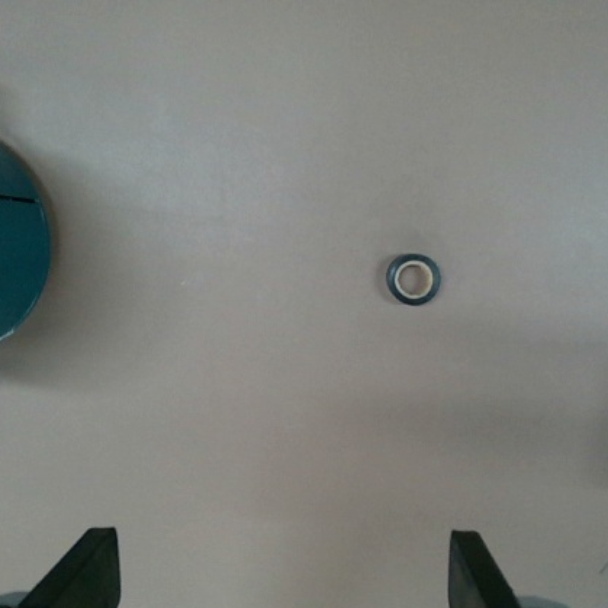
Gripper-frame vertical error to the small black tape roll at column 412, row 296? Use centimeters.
It's 8.5 centimeters up.

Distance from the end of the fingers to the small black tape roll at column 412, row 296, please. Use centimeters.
That's about 44.8 centimeters.

